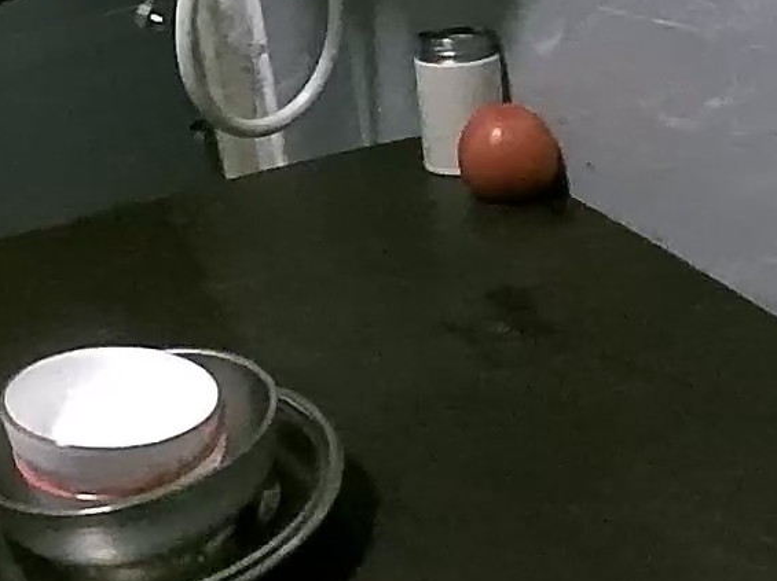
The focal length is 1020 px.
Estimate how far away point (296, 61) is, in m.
1.06
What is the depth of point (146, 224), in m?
0.79
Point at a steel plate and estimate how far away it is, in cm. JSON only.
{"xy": [308, 510], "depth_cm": 38.7}
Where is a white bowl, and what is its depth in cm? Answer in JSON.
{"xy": [103, 415], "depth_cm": 38.9}
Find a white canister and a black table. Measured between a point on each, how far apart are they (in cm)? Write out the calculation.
White canister: pixel (455, 85), depth ≈ 74.7 cm
Black table: pixel (581, 474), depth ≈ 43.6 cm
Difference across the image ≈ 26.5 cm
Depth difference = 74.7 − 43.6 = 31.1 cm
Distance = √(difference across the image² + depth difference²) = √(26.5² + 31.1²) = 40.9 cm
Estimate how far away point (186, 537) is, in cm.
37.9
